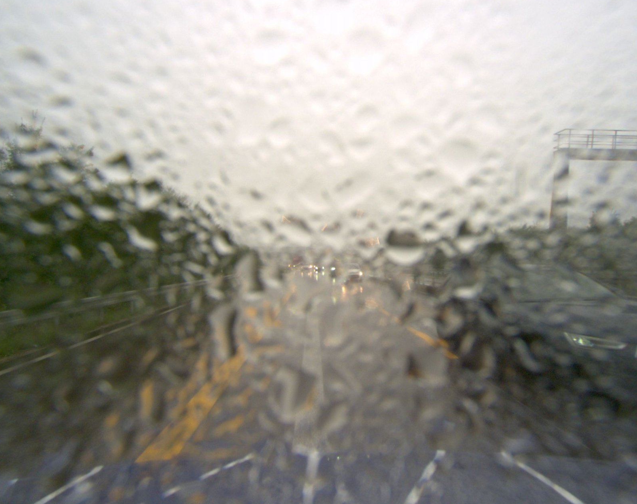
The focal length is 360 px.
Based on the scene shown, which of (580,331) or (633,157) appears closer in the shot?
(580,331)

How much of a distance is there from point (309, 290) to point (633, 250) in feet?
140

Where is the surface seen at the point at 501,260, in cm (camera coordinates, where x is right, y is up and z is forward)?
(3575, -181, 7123)

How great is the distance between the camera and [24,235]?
12.8 m

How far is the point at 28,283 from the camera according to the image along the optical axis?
12.3m

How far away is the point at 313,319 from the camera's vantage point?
35.4ft

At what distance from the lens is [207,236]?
36.4 metres

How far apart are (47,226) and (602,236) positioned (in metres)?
60.7

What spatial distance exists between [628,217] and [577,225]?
691 inches

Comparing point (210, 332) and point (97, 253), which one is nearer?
point (210, 332)

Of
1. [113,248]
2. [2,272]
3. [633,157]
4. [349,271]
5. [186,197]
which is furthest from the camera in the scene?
[349,271]

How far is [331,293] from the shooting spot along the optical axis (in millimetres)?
20206

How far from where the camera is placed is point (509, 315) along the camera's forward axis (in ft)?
16.1

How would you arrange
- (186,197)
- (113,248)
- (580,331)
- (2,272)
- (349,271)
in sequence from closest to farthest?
(580,331) < (2,272) < (113,248) < (186,197) < (349,271)

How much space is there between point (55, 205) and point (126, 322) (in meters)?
7.23

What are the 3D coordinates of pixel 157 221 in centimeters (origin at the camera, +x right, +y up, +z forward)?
(-1088, 197, 2469)

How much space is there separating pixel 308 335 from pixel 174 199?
2220cm

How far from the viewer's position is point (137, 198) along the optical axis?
25090mm

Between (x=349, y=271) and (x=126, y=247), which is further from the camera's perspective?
(x=349, y=271)

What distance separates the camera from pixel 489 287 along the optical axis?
7.57 meters

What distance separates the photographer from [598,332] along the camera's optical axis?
165 inches

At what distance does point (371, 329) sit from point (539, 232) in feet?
212

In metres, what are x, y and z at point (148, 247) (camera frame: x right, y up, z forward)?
(-10.62, 0.22, 22.78)
